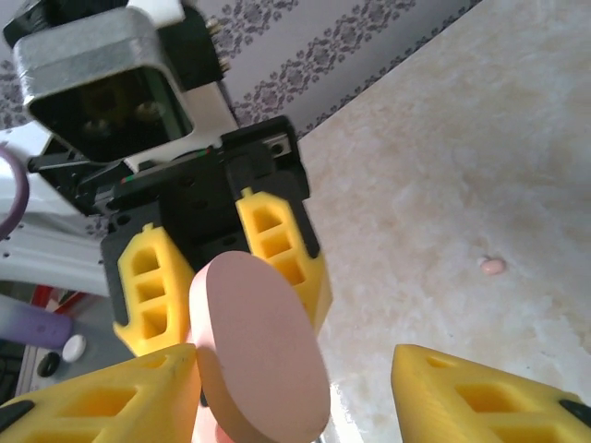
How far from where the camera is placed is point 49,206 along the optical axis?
29.5 centimetres

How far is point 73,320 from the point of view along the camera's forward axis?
2.537 ft

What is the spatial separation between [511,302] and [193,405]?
37.1 centimetres

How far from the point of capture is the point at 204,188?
6.45 inches

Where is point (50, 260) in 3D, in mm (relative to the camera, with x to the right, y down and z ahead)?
(-255, 37, 373)

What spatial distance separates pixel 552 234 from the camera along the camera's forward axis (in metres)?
0.38

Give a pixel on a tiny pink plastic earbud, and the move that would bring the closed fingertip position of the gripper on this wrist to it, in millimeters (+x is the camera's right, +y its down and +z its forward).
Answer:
(492, 265), offset (212, 8, 297)

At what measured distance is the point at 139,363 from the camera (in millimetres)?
79

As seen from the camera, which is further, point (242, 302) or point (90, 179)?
point (90, 179)

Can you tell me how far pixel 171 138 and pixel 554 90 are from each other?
1.690 feet

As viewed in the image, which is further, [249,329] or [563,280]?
[563,280]

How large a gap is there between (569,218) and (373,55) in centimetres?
47.0

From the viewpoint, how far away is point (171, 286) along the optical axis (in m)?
0.14

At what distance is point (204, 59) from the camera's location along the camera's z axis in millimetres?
124

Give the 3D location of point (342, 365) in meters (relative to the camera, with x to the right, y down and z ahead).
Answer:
(0.054, 0.164, 0.423)

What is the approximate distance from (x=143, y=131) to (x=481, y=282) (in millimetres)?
377

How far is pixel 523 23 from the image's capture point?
542mm

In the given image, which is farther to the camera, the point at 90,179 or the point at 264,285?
the point at 90,179
